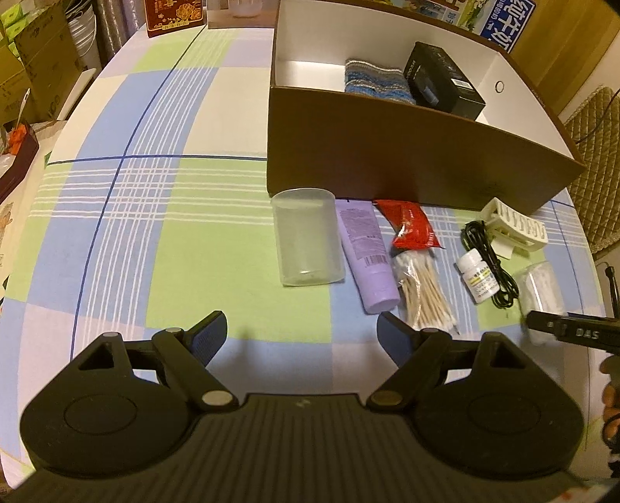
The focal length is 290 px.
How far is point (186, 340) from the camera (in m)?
0.095
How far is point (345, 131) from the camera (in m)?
0.186
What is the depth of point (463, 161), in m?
0.210
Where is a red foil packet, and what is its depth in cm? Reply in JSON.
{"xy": [410, 226], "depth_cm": 23.4}
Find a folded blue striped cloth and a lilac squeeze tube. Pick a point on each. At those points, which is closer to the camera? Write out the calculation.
Folded blue striped cloth: pixel (378, 79), depth ≈ 32.0 cm
Lilac squeeze tube: pixel (366, 257), depth ≈ 22.5 cm
Compare the depths: 22.5 < 32.0
Closer to the camera: lilac squeeze tube
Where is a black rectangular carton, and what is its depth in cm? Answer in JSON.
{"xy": [442, 79], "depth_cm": 26.8}
